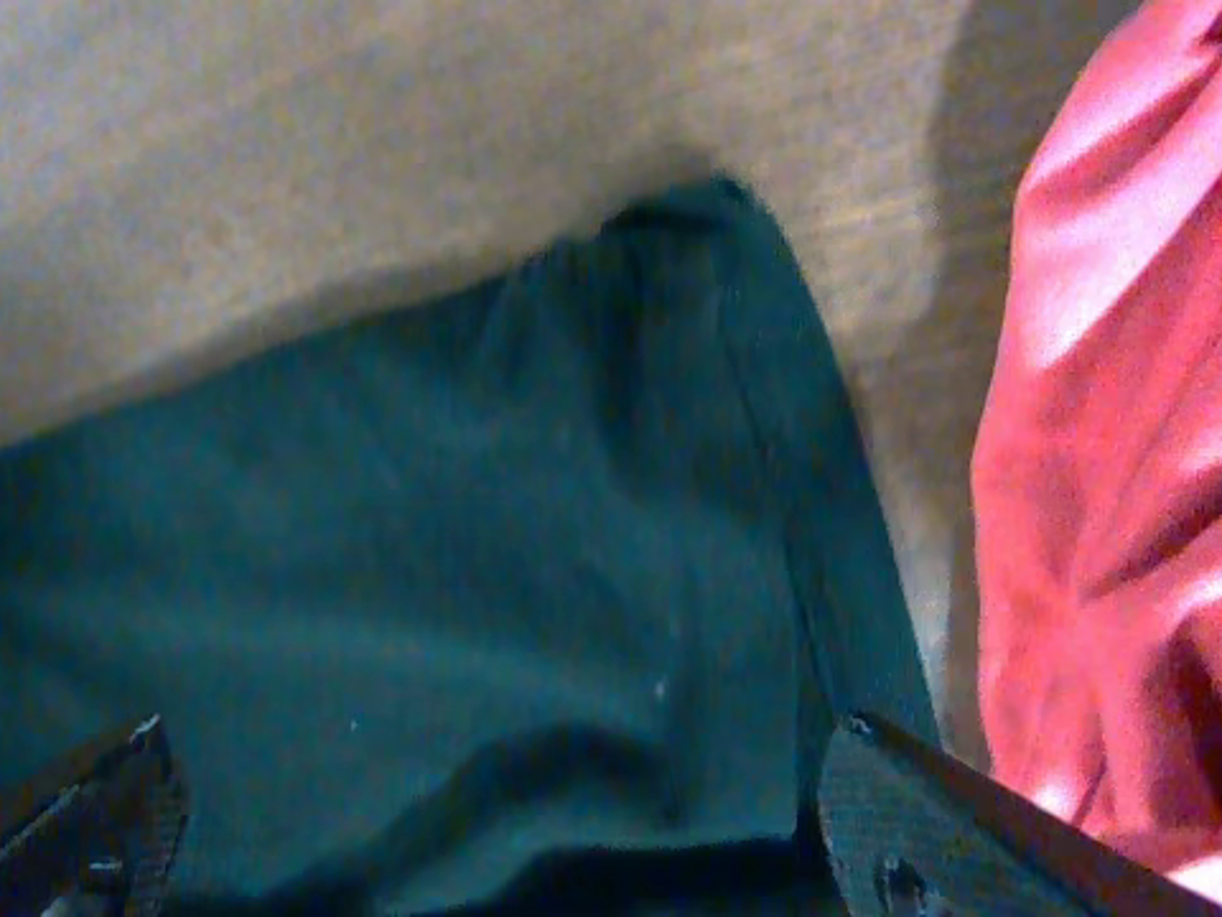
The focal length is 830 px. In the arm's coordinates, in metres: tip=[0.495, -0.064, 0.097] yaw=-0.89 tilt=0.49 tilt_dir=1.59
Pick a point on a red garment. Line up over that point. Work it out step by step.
Red garment: pixel (1149, 447)
Spot straight below the gripper: (675, 557)
Offset right in the picture ≈ 0.076 m
Offset up in the picture ≈ 0.032 m
Picture right, in the arm's axes = (cos(yaw), sin(yaw)) = (cos(-0.89), sin(-0.89)) = (0.629, -0.777)
Picture up, in the arm's axes = (-sin(yaw), cos(yaw)) = (0.777, 0.629)
Move = offset right × picture right + offset up × picture up = 0.076 × (0.629, -0.777) + 0.032 × (0.777, 0.629) = (0.073, -0.039) m
New position = tip + move = (0.495, -0.064) + (0.073, -0.039) = (0.568, -0.103) m
Length of the move = √(0.073² + (-0.039)²) = 0.083 m
Lined up before moving (within 0.02 m)? 0.083 ≥ 0.02, so no
